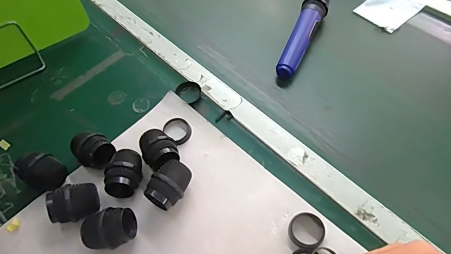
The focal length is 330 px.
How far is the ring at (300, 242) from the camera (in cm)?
40.8
